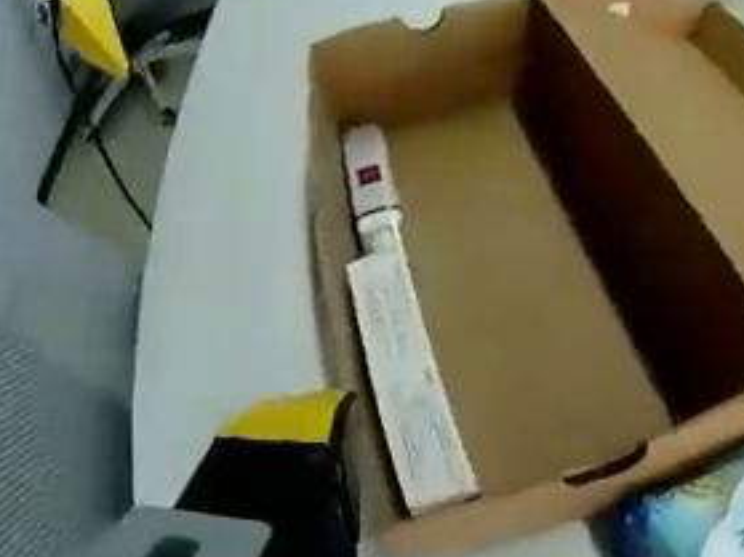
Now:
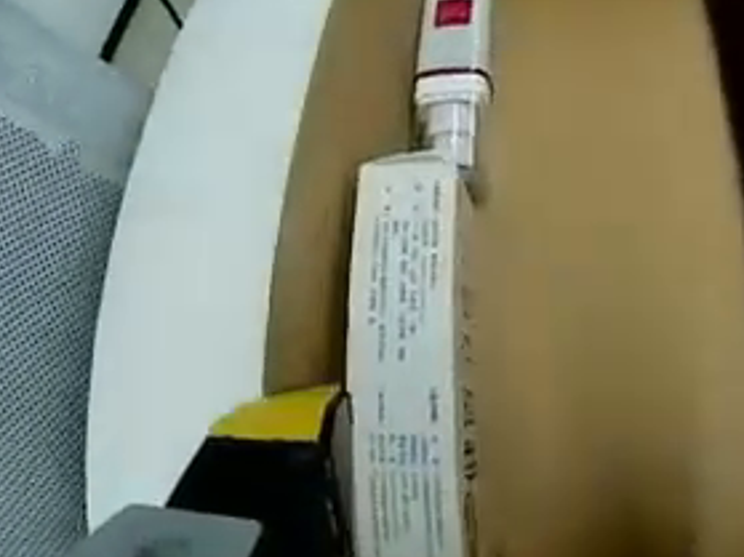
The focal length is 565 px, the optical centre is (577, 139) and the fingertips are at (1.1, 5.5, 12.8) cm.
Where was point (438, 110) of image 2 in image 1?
[376, 234]
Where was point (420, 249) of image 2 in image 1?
[395, 295]
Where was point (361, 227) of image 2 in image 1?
[357, 295]
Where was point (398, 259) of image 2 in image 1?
[384, 307]
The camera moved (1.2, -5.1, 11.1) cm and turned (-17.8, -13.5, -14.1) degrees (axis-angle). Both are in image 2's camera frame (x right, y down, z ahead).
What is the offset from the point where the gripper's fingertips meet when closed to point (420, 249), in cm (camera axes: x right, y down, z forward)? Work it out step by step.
In image 1: (395, 295)
Lens distortion: large, but it mostly cancels out here
With the camera's turn undone = (395, 295) rotated by (17.8, 13.5, 14.1) degrees = (527, 84)
Disparity in y = 84 − 249 = -165 px
Pixels from centre = 84 − 139 = -55 px
Depth = (focal length × move down − pixels from centre × move ahead) / disparity = (565 × (-5.1) − (-55) × 11.1) / (-165) = (-2881.5 − (-610.5)) / (-165) = -2271 / (-165) = 13.8 cm
Right of the camera ≈ -4.0 cm
Down from the camera ≈ 2.8 cm
Offset = (right, down, depth) − fingertips = (-4.0, 2.8, 13.8) − (1.1, 5.5, 12.8) = (-5.1, -2.7, 1.0) cm
If I closed now, would that point be between the fingertips? no
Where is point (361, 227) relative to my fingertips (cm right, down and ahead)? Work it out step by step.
In image 1: (357, 295)
Lens distortion: large, but it mostly cancels out here
With the camera's turn undone = (357, 295) rotated by (17.8, 13.5, 14.1) degrees = (495, 75)
Disparity in y = 75 − 227 = -152 px
Pixels from centre = 75 − 139 = -64 px
Depth = (focal length × move down − pixels from centre × move ahead) / disparity = (565 × (-5.1) − (-64) × 11.1) / (-152) = (-2881.5 − (-710.4)) / (-152) = -2171.1 / (-152) = 14.3 cm
Right of the camera ≈ -5.8 cm
Down from the camera ≈ 2.4 cm
Offset = (right, down, depth) − fingertips = (-5.8, 2.4, 14.3) − (1.1, 5.5, 12.8) = (-6.9, -3.1, 1.5) cm
If I closed now, would that point be between the fingertips? no
